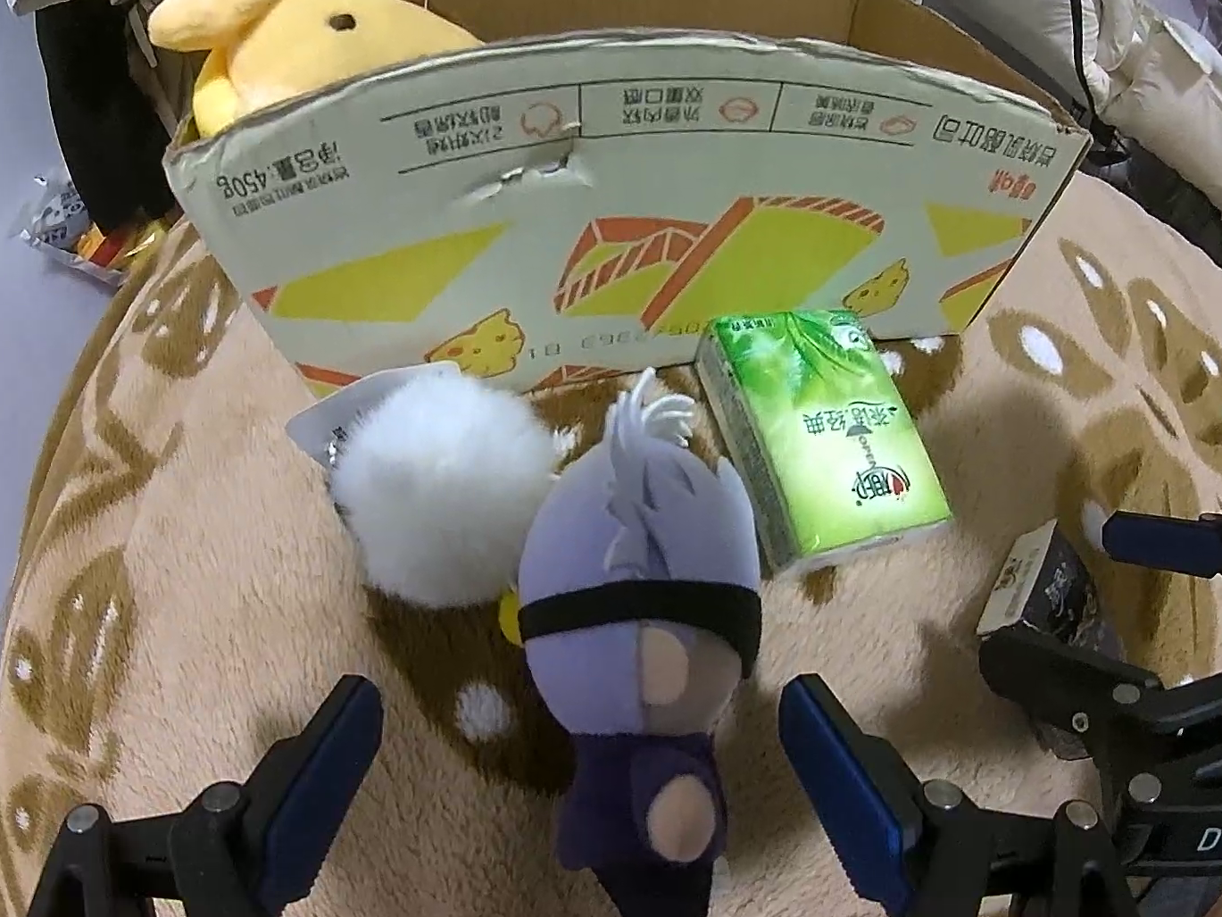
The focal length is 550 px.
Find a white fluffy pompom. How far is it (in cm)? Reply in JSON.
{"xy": [446, 483], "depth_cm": 11.6}
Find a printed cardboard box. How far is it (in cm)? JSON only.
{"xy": [635, 215], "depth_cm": 10.9}
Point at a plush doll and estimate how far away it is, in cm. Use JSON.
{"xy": [642, 592], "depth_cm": 8.9}
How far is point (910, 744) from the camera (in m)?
0.129
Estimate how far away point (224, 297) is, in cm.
22.3
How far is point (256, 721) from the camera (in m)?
0.140
